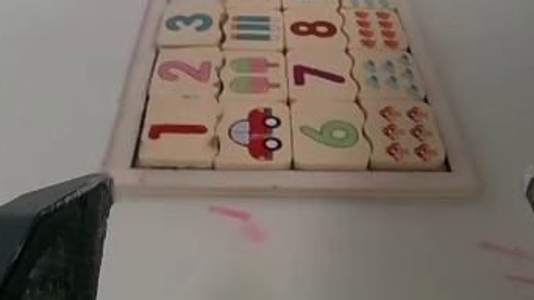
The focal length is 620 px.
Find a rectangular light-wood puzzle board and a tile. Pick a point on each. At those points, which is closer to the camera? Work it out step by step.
Rectangular light-wood puzzle board: pixel (283, 77), depth ≈ 25.7 cm
Tile: pixel (255, 128), depth ≈ 23.1 cm
Compare the depths: 23.1 < 25.7
Answer: tile
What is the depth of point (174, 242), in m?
0.20
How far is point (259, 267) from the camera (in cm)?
18.9
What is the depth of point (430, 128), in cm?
23.6
